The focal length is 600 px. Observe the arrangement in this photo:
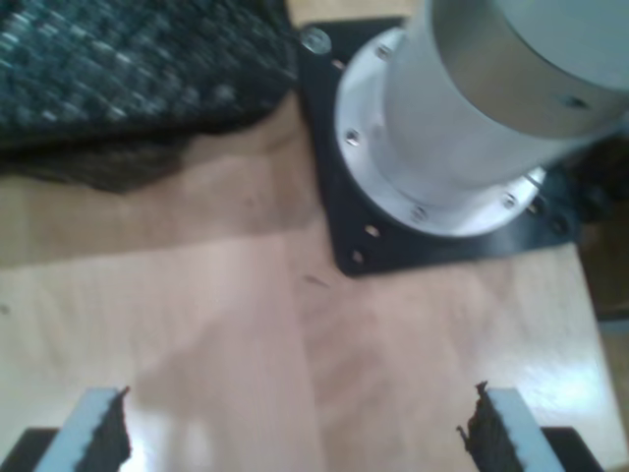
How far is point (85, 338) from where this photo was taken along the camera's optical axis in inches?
11.76

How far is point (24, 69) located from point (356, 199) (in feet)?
0.556

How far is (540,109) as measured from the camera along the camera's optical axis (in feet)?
0.633

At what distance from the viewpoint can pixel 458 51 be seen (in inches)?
8.04

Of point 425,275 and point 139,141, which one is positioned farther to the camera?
point 425,275

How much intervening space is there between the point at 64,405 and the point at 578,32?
269 mm

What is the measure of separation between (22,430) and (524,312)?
26.6 centimetres

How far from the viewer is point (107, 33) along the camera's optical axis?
227 millimetres

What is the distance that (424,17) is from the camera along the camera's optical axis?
0.768 ft

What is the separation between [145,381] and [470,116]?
0.199m

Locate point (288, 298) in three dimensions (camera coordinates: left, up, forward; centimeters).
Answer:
(1.4, -3.1, 31.8)

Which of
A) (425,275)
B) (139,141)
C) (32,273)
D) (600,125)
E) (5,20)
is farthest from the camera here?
(425,275)

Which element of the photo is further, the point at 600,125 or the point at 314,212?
the point at 314,212

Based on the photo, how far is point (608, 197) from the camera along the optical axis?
0.362 metres

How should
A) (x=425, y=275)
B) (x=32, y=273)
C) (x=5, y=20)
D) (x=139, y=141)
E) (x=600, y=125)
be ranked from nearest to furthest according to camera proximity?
1. (x=600, y=125)
2. (x=5, y=20)
3. (x=139, y=141)
4. (x=32, y=273)
5. (x=425, y=275)

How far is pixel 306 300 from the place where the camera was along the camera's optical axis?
320 mm

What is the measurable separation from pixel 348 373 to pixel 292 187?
105 millimetres

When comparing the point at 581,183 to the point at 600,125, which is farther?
the point at 581,183

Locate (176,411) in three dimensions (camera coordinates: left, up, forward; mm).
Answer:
(69, -85, 300)

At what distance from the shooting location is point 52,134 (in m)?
0.225

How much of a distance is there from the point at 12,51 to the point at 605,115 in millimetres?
205

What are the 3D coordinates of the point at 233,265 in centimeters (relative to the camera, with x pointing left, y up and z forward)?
(4.3, -1.3, 31.7)

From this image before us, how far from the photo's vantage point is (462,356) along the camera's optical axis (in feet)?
1.077
